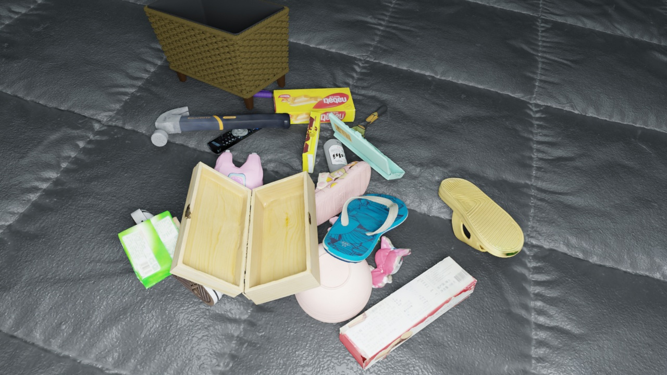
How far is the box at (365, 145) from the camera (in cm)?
109.2
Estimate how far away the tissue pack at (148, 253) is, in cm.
81.7
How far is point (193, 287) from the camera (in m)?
0.848
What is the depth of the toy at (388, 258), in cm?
92.7
